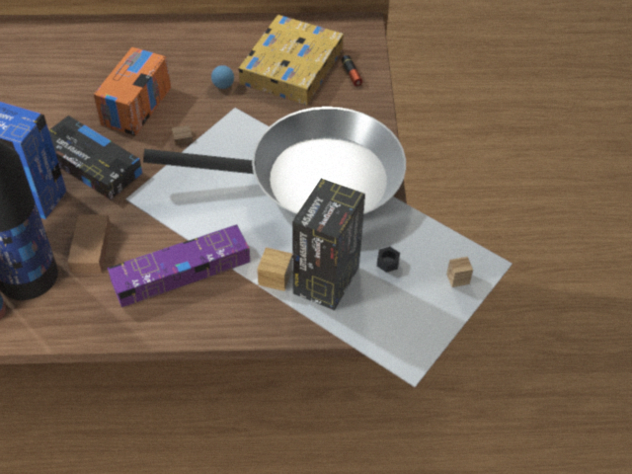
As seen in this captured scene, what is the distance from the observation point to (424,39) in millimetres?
2960

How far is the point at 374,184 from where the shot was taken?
1462mm

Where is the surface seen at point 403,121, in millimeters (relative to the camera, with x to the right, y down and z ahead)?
(258, -340, 2721)

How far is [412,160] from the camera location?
8.609 feet

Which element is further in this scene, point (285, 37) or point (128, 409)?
point (128, 409)

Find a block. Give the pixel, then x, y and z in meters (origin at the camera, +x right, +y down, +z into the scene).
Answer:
[182, 134], at (-0.220, -0.168, 1.514)

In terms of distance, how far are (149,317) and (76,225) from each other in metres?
0.192

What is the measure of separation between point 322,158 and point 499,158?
49.32 inches

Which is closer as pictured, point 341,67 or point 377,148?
point 377,148

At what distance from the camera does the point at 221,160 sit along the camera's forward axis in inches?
55.98

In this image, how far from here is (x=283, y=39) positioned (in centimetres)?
163.1

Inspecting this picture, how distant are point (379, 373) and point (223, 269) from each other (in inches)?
36.57

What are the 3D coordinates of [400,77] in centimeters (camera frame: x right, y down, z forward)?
(26.1, -49.2, 284.3)

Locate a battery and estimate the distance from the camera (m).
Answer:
(352,70), 1.614 m

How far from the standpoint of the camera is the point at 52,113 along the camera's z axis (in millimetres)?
1562

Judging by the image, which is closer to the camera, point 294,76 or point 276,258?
point 276,258

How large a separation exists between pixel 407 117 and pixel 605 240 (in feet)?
2.234

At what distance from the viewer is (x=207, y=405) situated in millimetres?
2129

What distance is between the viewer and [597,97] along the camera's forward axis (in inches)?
110.24
